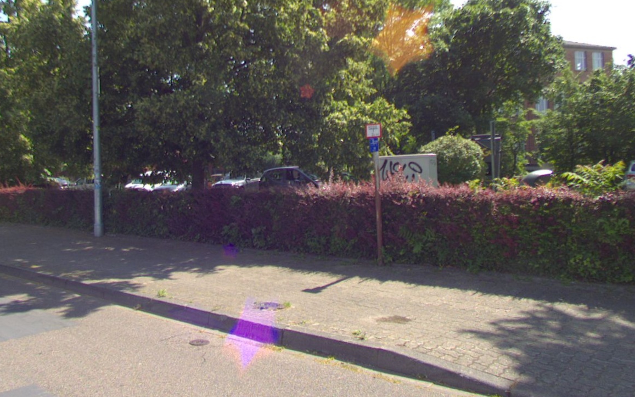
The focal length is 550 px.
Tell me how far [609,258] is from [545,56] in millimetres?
16915

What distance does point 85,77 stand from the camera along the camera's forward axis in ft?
39.7

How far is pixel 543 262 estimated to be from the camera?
7.05 m

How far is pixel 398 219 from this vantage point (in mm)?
8257

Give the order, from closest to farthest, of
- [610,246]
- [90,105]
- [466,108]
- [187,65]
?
[610,246], [187,65], [90,105], [466,108]

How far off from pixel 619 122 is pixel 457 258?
24.3m

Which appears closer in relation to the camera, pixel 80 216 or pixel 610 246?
pixel 610 246

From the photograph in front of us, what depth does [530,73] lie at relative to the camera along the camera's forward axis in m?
20.6

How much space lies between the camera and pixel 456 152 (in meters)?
14.1

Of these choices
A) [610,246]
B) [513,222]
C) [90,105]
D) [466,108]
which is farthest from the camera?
[466,108]

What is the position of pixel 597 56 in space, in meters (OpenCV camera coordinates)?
(28.91, -14.45, 59.44)

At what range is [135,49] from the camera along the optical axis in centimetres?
1190

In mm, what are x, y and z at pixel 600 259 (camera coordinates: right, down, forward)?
(3212, 666, 6688)

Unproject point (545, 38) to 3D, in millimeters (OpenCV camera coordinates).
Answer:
(8744, -6018, 21821)

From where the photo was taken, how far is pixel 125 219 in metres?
11.8

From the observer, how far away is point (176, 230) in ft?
35.7

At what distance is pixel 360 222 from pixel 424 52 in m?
13.2

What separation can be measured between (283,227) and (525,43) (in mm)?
14146

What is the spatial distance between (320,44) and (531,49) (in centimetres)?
1299

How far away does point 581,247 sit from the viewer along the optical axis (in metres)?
6.78

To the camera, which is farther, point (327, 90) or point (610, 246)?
point (327, 90)

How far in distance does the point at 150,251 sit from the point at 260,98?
352cm

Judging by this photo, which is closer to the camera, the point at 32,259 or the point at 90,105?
the point at 32,259
